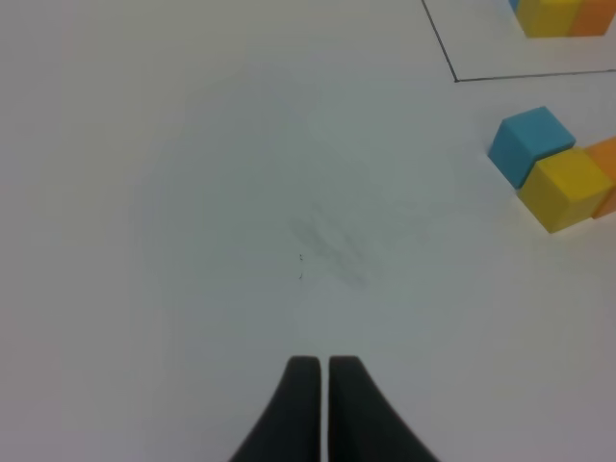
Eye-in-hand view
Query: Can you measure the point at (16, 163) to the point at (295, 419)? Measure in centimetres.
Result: Straight line: 36.9 centimetres.
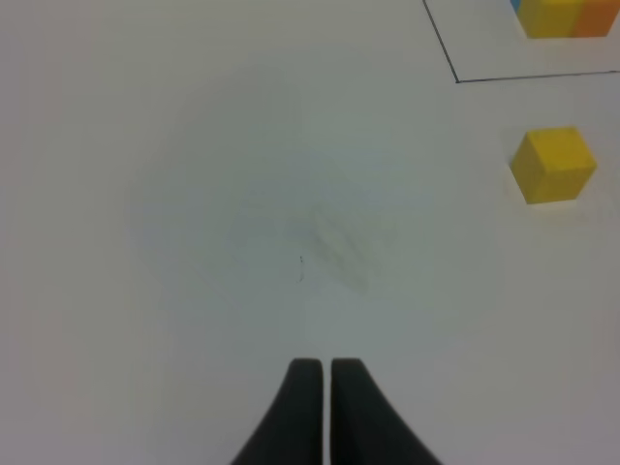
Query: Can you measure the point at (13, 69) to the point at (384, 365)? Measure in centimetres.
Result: Straight line: 35.3 centimetres.
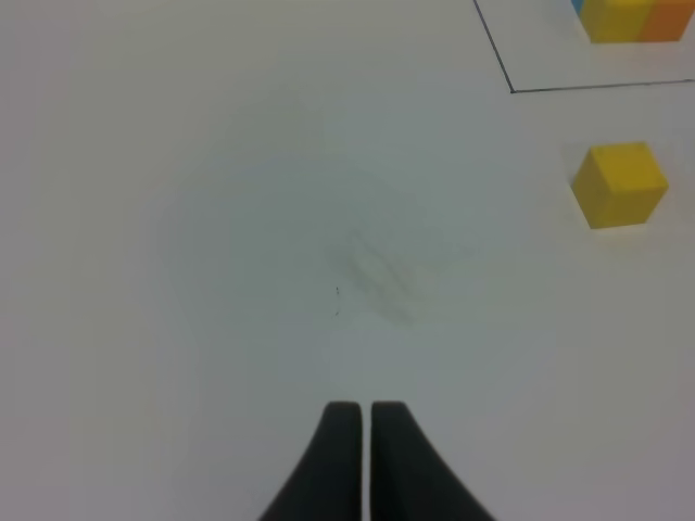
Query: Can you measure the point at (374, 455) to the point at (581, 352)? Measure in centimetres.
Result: Straight line: 27.5 centimetres.
